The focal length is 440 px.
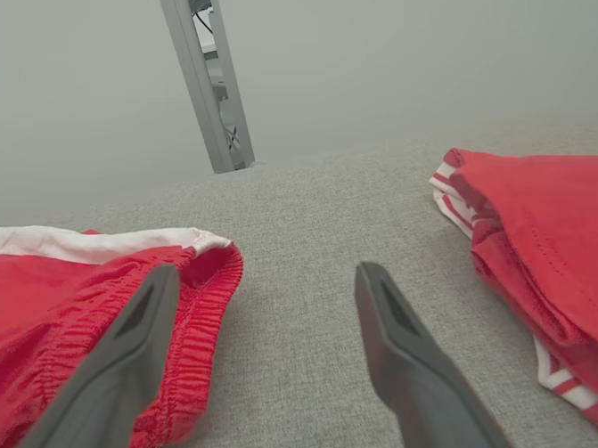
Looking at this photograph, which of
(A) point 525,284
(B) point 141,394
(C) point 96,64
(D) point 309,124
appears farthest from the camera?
(D) point 309,124

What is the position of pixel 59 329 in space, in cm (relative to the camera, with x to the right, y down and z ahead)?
(-9.2, 4.1, 16.1)

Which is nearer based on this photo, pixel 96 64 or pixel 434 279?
pixel 434 279

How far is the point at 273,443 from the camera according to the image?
16.5cm

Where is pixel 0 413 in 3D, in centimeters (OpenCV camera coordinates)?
(-11.0, 7.0, 15.0)

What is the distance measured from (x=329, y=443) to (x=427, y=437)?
109 millimetres

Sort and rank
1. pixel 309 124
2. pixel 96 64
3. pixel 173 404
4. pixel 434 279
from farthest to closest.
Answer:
pixel 309 124
pixel 96 64
pixel 434 279
pixel 173 404

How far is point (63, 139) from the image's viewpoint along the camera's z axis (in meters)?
0.653

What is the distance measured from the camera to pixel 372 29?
64.2 centimetres

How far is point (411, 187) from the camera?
0.320 meters

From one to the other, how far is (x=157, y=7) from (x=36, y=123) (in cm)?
25.2

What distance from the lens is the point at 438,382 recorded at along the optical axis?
0.242 feet

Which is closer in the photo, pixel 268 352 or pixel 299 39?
pixel 268 352

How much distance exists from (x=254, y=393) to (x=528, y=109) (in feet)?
2.350

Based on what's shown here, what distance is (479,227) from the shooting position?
0.213m

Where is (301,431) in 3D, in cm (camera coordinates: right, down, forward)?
(0.1, 8.1, 16.9)

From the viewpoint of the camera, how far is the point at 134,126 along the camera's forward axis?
0.661 m

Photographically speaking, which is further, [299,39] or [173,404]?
[299,39]

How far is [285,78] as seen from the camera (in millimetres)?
663

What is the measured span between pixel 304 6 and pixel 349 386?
566 millimetres

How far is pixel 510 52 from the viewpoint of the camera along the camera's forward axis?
2.238 ft

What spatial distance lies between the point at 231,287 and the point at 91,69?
0.549 m

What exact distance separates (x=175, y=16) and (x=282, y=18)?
148 mm
